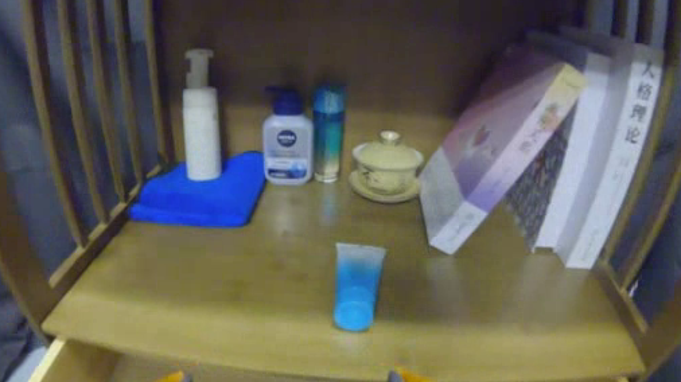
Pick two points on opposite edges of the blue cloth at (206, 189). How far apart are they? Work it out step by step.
Physical size ≈ 13.5 cm
Edge pixels: (143, 189), (261, 189)
Size in the image = 261 - 143 = 118 px
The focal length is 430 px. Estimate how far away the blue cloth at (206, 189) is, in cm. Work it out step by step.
Depth = focal length × physical size / size in the image = 430 × 13.5 / 118 = 49.2 cm
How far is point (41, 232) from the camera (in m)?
1.054
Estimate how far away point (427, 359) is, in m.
0.283
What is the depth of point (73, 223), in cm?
37.3
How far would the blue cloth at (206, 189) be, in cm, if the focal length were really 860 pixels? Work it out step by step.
Depth = focal length × physical size / size in the image = 860 × 13.5 / 118 = 98.4 cm
